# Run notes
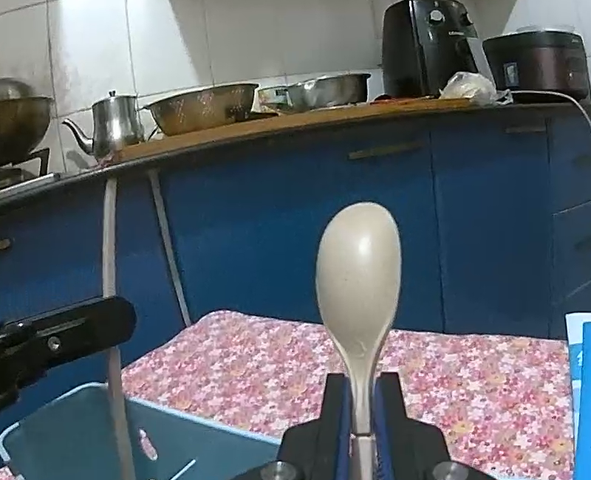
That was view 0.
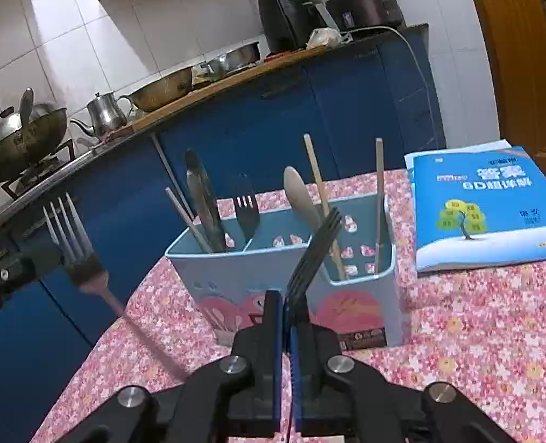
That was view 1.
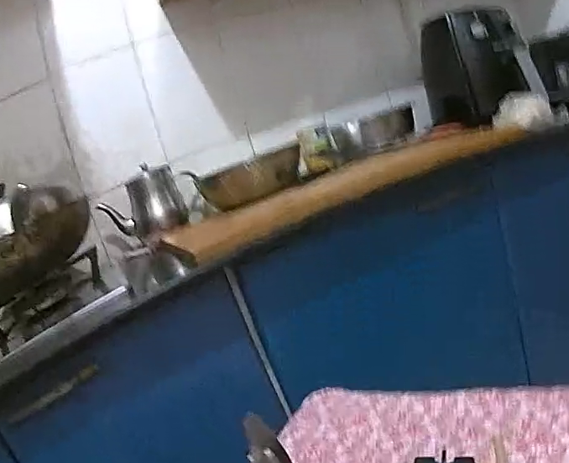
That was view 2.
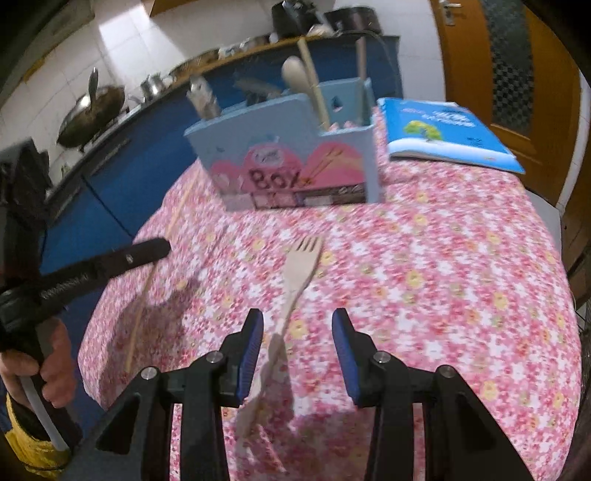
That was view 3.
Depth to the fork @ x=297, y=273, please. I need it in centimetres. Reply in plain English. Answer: Maybe 17.5 cm.
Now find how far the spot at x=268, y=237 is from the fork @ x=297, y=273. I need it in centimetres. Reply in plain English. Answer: Close to 5.8 cm.
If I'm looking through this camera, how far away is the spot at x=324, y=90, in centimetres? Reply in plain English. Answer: Close to 18.0 cm.
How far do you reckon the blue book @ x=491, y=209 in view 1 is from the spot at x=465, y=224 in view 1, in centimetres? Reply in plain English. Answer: Around 5.0 cm, point to point.
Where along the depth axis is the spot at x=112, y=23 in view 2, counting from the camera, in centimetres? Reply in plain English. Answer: About 108.1 cm.
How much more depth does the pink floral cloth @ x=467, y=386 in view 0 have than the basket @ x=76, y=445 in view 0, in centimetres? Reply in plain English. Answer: The pink floral cloth @ x=467, y=386 in view 0 is 13.0 cm farther back.
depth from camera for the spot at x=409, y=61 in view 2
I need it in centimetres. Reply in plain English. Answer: Approximately 135.5 cm.
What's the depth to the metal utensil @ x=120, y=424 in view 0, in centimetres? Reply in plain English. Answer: Approximately 17.2 cm.
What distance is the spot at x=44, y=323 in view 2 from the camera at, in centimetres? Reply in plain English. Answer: 72.3 cm.
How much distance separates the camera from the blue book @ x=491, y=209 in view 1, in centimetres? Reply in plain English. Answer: Estimated at 32.4 cm.
